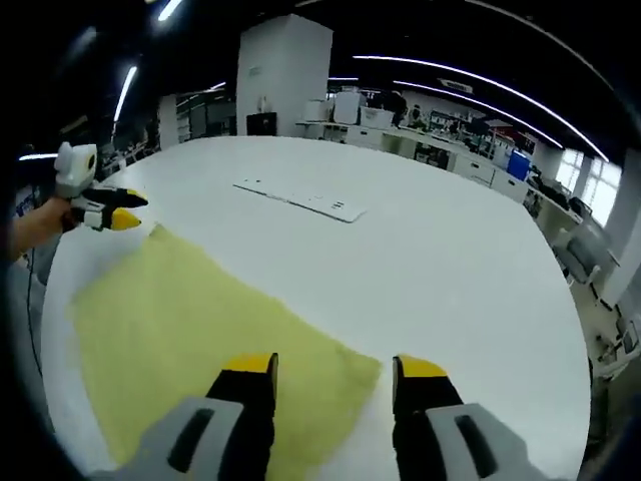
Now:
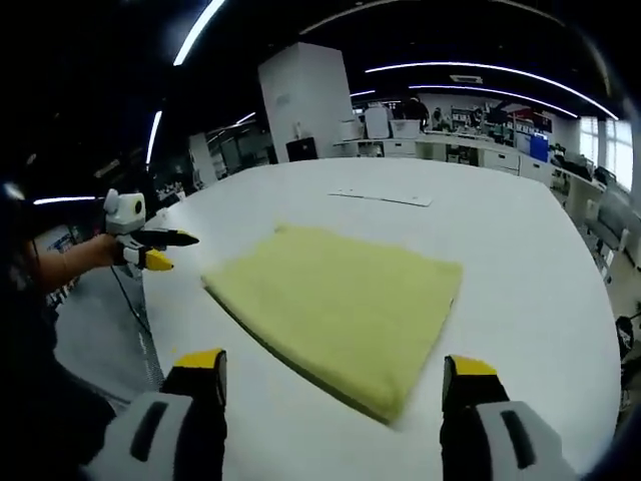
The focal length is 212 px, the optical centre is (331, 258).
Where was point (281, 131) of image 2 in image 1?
[246, 103]
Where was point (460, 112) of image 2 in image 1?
[440, 116]
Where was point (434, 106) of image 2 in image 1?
[413, 104]
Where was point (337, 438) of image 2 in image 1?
out of view
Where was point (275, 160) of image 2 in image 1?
[235, 132]
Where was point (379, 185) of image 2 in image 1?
[301, 178]
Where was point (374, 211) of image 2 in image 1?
[263, 223]
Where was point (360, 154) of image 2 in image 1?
[322, 137]
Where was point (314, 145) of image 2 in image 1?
[276, 121]
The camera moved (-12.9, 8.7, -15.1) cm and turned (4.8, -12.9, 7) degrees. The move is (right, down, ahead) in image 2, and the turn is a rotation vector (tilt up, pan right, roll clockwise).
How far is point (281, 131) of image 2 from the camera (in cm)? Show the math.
Match in image 1: (246, 103)
Lens distortion: too large to triangulate
Depth ≈ 278.8 cm
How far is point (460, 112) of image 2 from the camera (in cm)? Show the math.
Match in image 1: (440, 116)
Lens distortion: too large to triangulate
Depth ≈ 406.2 cm
